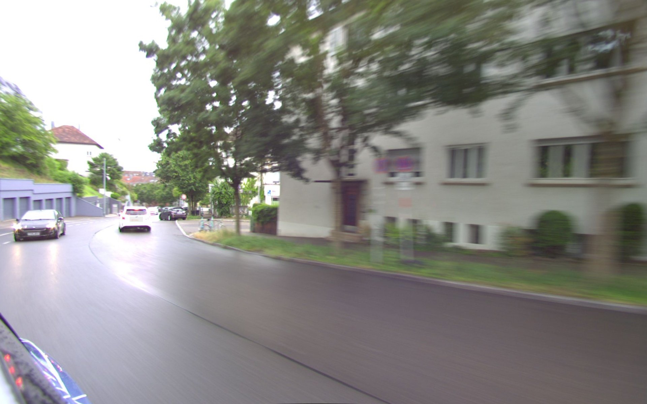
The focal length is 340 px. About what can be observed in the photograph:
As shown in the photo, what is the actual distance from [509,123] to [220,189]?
107 ft

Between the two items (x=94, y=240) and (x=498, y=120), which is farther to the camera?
(x=94, y=240)

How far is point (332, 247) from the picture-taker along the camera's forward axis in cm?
1195

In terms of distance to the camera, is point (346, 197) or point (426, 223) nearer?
point (426, 223)

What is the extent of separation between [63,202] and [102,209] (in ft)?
58.4

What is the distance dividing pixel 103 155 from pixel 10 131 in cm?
2768

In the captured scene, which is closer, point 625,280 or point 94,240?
point 625,280

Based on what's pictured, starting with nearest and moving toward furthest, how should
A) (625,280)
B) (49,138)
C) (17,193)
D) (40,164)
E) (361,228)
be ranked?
(625,280)
(361,228)
(17,193)
(49,138)
(40,164)

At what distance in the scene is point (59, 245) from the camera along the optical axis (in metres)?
14.1

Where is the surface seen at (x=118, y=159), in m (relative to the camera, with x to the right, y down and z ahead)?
(-41.55, -8.49, 69.97)

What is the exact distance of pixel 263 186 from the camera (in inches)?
1674

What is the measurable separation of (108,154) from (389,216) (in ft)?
240

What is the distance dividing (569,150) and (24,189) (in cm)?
4557

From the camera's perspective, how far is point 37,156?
43320 mm

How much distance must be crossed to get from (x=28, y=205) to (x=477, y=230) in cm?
4373

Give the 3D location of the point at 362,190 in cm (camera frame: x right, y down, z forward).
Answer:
(195, -46, 1483)

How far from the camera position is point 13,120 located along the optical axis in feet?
126

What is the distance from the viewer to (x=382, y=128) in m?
9.02

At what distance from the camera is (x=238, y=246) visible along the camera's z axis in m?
13.6

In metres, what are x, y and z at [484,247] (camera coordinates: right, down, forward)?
(5.57, 1.53, 11.31)

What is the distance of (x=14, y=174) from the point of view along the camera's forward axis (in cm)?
3747

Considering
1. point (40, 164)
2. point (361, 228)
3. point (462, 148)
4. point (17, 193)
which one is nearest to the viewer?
point (462, 148)

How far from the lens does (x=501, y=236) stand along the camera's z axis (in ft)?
35.8
